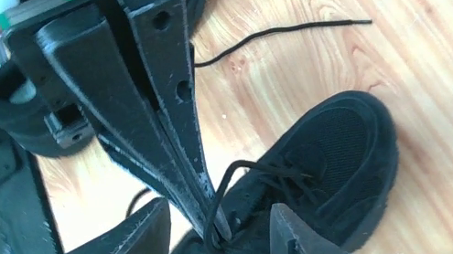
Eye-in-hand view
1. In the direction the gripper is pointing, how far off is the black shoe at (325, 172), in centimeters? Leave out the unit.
9.0
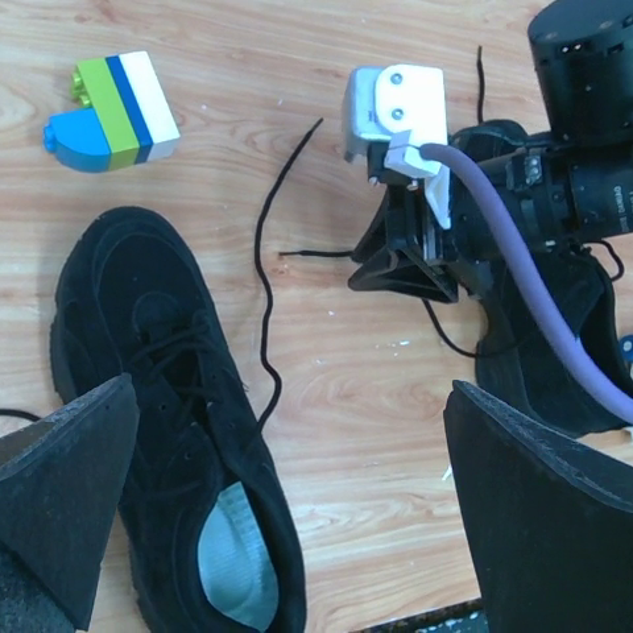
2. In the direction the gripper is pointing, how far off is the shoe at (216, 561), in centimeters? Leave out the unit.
2.1
